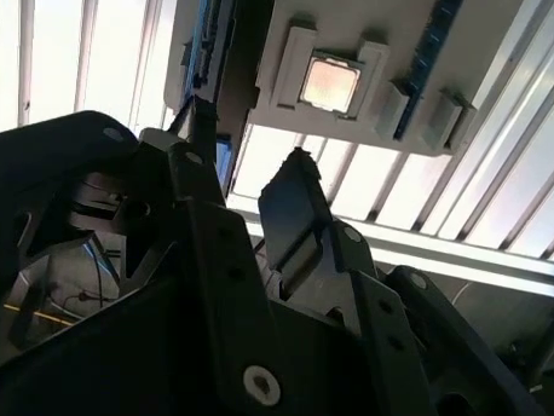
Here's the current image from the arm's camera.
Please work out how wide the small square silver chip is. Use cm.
Around 3.2 centimetres, I'd say.
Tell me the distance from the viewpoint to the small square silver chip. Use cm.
Somewhere near 31.3 centimetres.
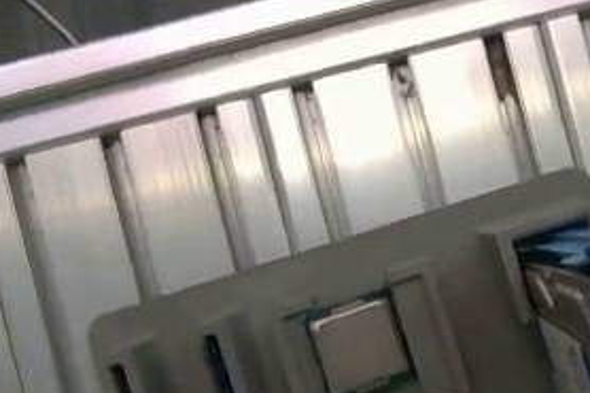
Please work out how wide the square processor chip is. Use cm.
Around 3.1 centimetres, I'd say.
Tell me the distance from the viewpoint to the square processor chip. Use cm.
Somewhere near 32.1 centimetres.
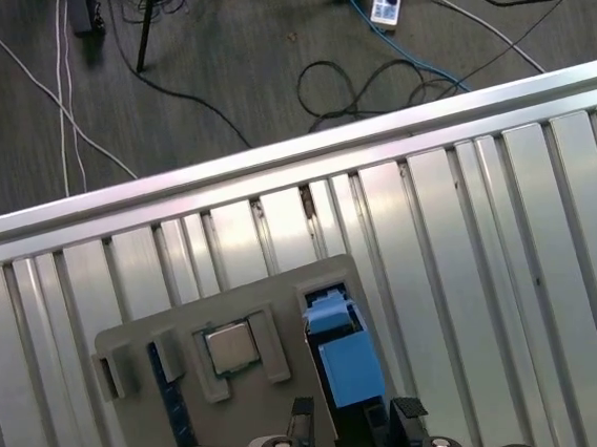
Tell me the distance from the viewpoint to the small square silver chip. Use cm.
Somewhere near 30.6 centimetres.
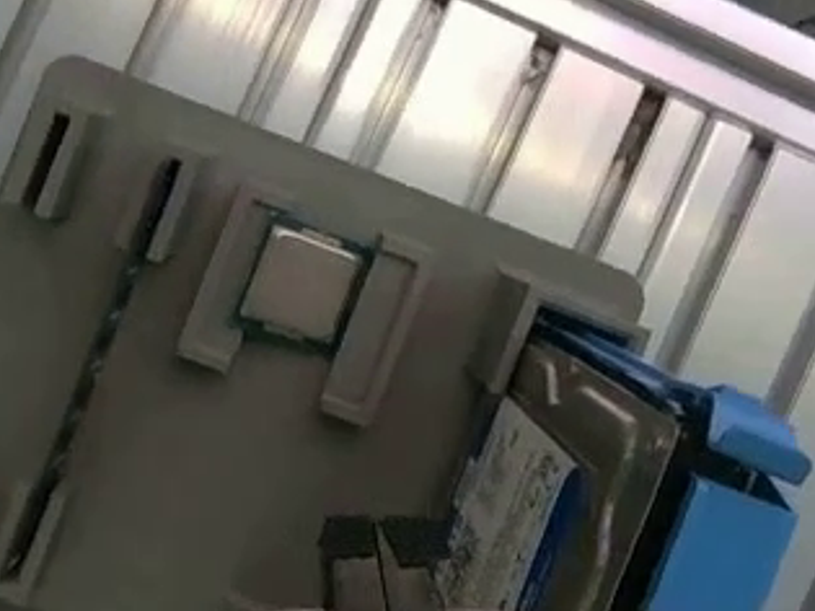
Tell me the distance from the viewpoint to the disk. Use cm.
Somewhere near 23.6 centimetres.
